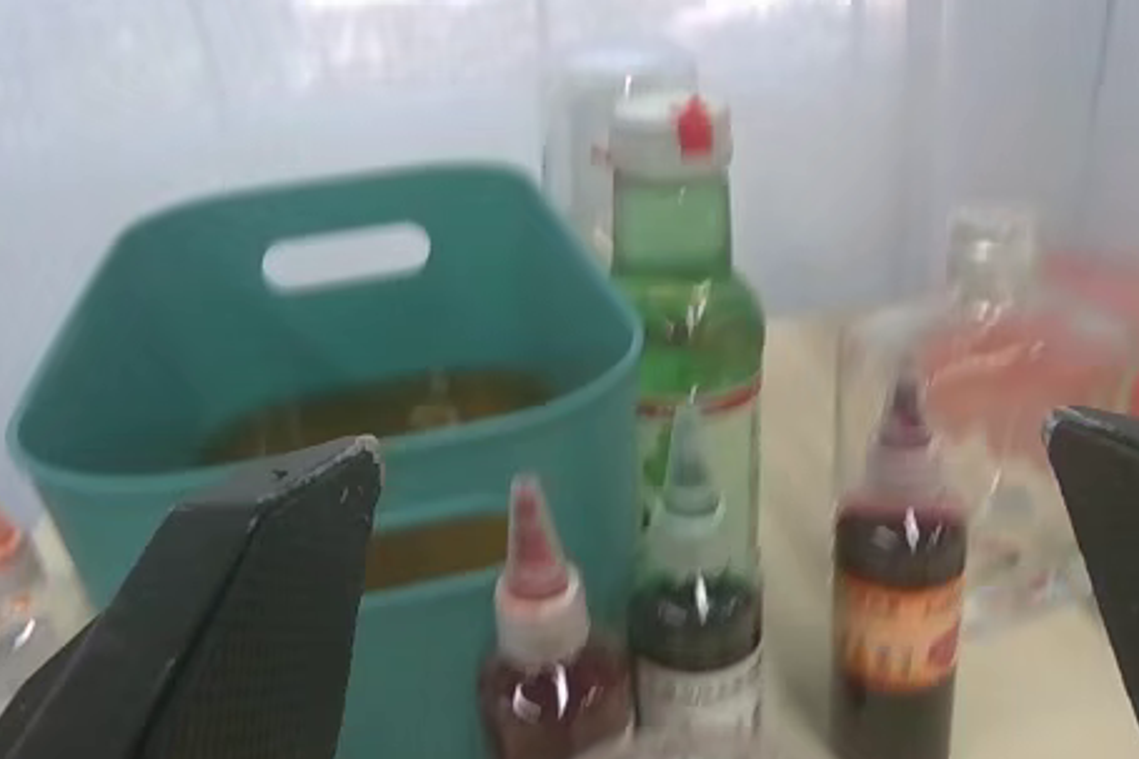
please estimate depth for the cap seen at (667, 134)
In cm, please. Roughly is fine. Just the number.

31

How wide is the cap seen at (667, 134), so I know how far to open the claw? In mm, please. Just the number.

38

